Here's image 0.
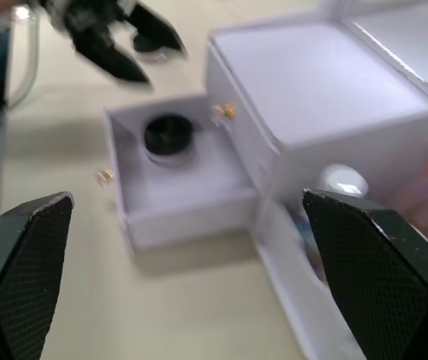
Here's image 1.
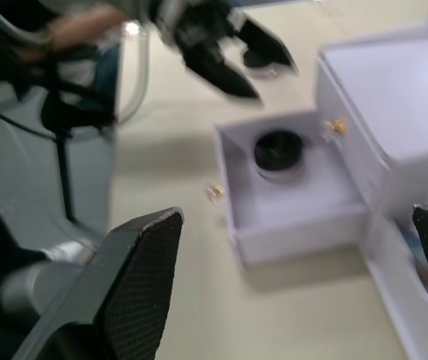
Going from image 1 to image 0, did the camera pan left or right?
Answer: right
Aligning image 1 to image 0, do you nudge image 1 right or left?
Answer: left
